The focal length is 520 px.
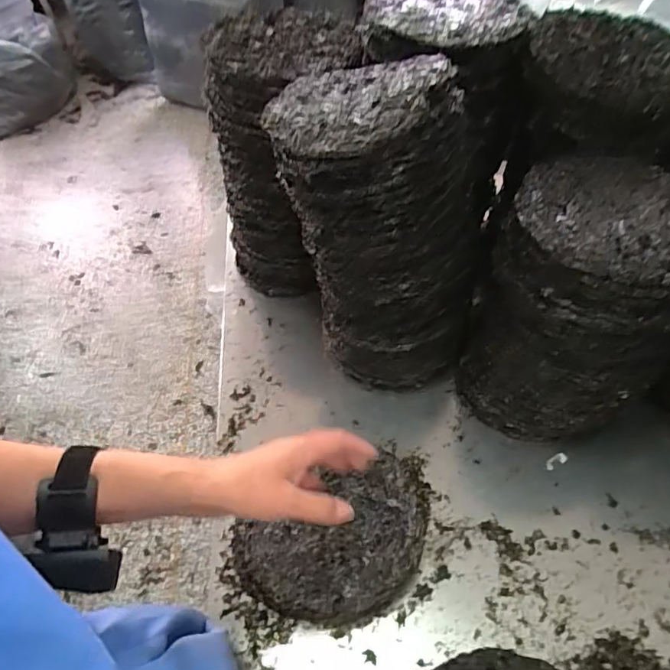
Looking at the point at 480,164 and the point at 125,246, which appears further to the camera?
the point at 125,246

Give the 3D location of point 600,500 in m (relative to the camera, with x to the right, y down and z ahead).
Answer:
(0.317, 0.198, 0.616)

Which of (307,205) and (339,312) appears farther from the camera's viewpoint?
(339,312)

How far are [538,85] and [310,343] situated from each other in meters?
0.462

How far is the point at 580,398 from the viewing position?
0.578m

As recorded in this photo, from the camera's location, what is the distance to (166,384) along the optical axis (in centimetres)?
178.6

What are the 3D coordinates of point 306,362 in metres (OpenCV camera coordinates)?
(-0.044, 0.044, 0.808)

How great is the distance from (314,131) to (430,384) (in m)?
0.386

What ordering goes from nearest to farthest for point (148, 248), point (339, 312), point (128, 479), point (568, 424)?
point (128, 479) → point (568, 424) → point (339, 312) → point (148, 248)

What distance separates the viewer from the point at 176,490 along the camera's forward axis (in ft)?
1.187

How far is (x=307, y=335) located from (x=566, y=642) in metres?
0.527

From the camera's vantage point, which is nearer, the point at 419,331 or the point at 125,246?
the point at 419,331

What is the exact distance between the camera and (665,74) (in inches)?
23.49

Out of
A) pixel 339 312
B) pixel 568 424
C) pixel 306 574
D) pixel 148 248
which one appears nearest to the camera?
pixel 306 574

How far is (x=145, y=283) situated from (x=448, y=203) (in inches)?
75.20

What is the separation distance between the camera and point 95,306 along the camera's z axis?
2166 millimetres

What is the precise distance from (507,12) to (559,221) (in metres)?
0.304

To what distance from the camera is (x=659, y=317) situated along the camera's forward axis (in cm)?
47.0

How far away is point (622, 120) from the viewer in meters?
0.586

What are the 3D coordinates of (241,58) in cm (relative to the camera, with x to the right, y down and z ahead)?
(-12.0, -35.3, 68.2)

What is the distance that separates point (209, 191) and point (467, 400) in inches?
92.44

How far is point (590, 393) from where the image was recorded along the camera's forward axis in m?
0.569

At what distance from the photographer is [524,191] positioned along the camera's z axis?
21.53 inches
